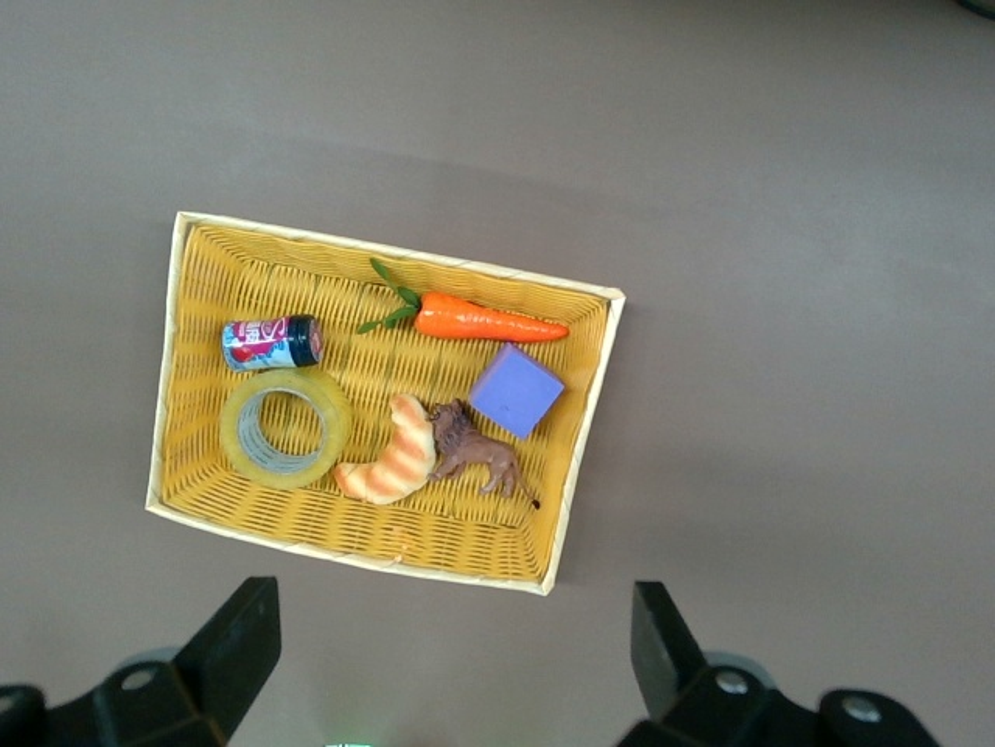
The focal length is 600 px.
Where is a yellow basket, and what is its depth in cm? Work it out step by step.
Pixel: (233, 268)
Opposite edges: (161, 367), (583, 445)
Size in pixels = √((583 - 161)² + (445 - 367)²) = 429 px
True size ≈ 38.3 cm
Distance from the camera = focal length × true size / size in pixels = 600 × 38.3 / 429 = 53.6 cm
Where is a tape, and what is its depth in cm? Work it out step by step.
Pixel: (251, 452)
Opposite edges: (221, 428), (350, 428)
Size in pixels = 350 - 221 = 129 px
True size ≈ 11.5 cm
Distance from the camera = focal length × true size / size in pixels = 600 × 11.5 / 129 = 53.5 cm
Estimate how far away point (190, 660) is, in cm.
11.3
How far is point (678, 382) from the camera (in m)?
0.599
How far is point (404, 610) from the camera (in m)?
0.637
